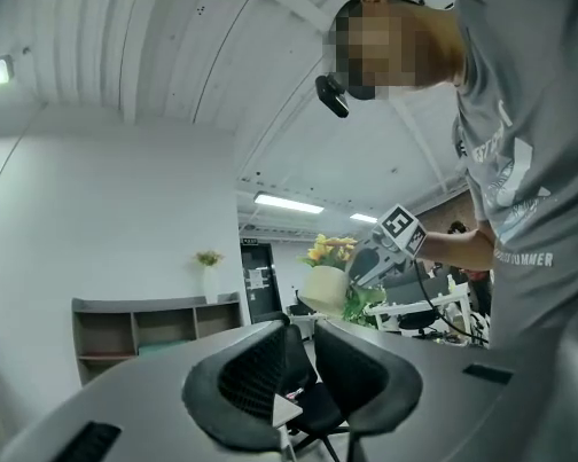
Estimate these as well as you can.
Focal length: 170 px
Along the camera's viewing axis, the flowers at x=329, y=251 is 0.4 metres out.
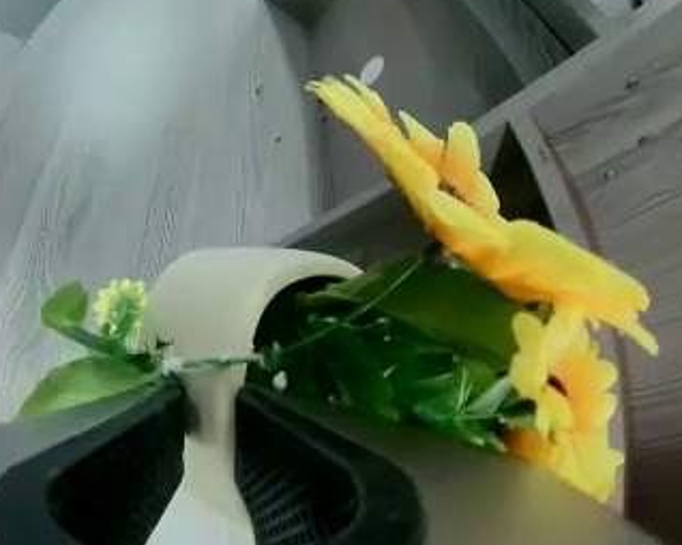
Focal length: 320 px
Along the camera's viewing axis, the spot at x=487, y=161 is 0.2 metres out.
